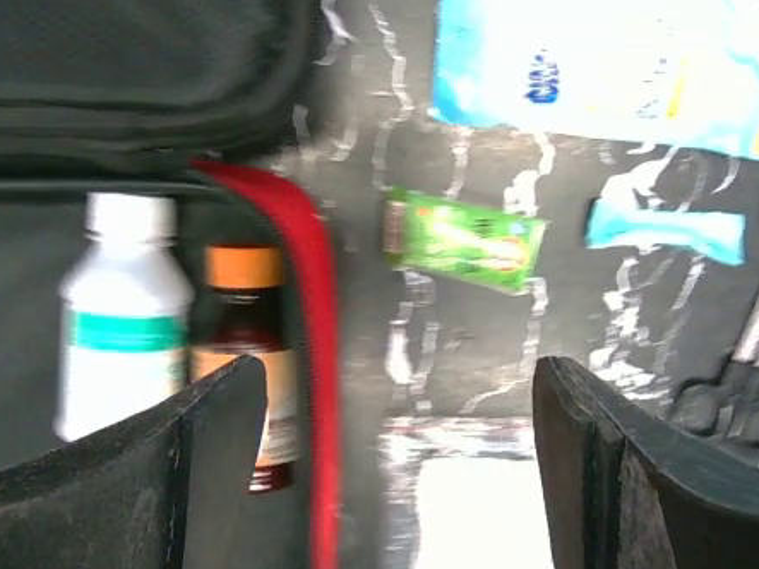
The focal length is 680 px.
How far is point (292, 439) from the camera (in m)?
0.274
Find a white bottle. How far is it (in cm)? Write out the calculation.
Location: (127, 293)
Edges: (64, 315), (186, 320)
Size in the image = sqrt((186 - 64)^2 + (320 - 315)^2) = 122 px
Actual size: about 4.5 cm
Depth = focal length * actual size / size in the image = 680 * 4.5 / 122 = 25.1 cm
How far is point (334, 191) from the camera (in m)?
0.301
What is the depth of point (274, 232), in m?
0.221
